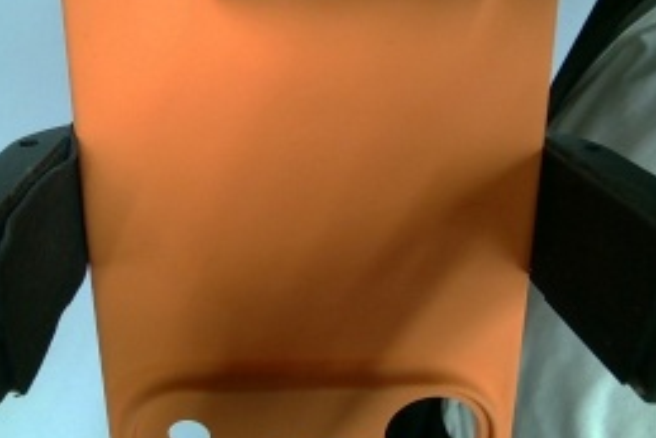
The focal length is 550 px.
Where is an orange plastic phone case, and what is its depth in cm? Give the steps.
Position in the image: (310, 115)
Edges: (84, 159), (538, 159)
Apparent span = 538 - 84 = 454 px
Physical span ≈ 6.8 cm
Distance = focal length × physical span / apparent span = 550 × 6.8 / 454 = 8.2 cm
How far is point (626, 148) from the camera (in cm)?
25.9
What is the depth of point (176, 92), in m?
0.079
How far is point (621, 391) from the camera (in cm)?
24.1
